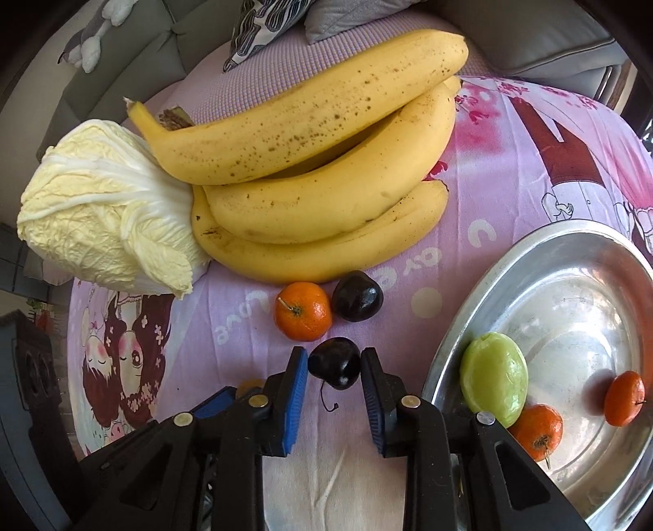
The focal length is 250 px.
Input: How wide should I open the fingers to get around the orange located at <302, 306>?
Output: Just about 0.034 m.
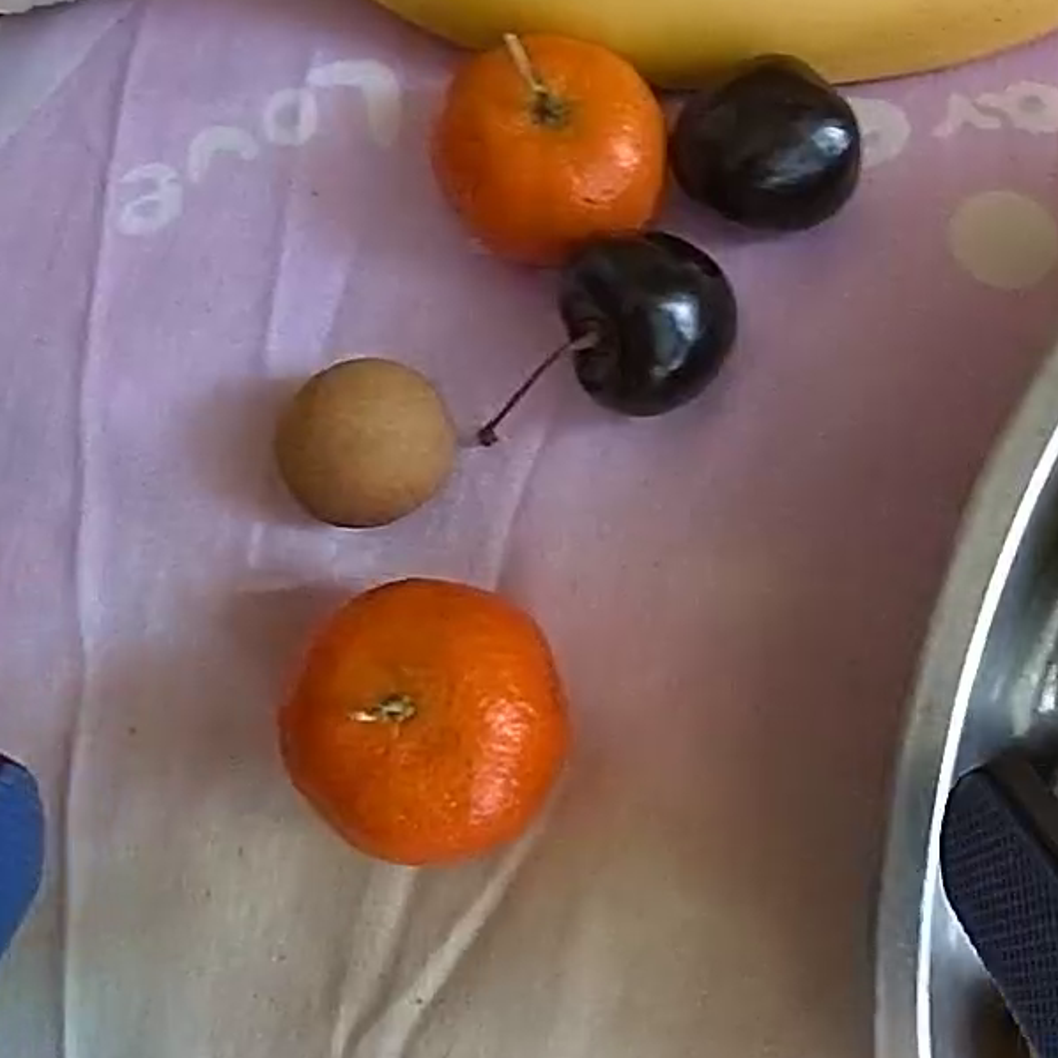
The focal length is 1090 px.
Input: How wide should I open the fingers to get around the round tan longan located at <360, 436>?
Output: Just about 0.026 m.
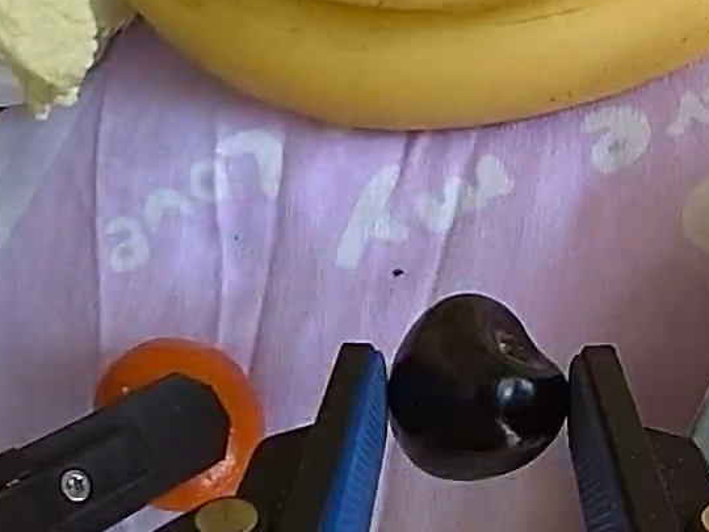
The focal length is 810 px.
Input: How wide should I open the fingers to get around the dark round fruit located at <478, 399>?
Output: Just about 0.025 m.
